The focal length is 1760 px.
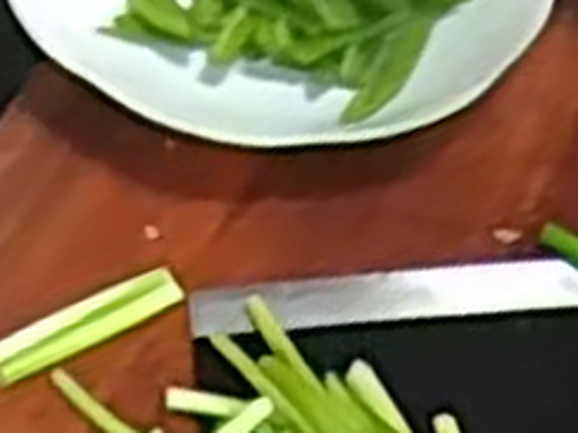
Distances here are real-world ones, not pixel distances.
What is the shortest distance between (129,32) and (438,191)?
13.1 cm

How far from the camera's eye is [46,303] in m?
0.605

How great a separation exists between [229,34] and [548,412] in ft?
0.599

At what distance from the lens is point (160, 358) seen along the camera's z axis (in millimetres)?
595

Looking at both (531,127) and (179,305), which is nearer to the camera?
(179,305)

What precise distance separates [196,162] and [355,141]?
6.0 centimetres

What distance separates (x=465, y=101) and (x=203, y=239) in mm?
109

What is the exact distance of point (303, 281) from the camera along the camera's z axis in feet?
2.071

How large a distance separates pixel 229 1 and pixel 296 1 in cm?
2.6

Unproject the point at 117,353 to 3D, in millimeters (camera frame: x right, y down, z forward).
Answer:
(-57, 46, 595)

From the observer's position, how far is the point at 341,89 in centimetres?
66.1

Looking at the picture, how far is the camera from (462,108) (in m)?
0.652

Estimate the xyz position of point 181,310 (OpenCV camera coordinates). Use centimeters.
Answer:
(-3.7, 3.2, 60.5)

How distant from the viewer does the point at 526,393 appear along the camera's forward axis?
23.62 inches

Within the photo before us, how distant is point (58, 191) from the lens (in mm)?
638

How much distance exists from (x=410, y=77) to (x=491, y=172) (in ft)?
0.156

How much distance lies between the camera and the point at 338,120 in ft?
2.094

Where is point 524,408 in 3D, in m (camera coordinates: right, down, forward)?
(0.079, 0.065, 0.598)

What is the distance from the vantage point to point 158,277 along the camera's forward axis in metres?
0.610

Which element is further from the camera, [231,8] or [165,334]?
[231,8]
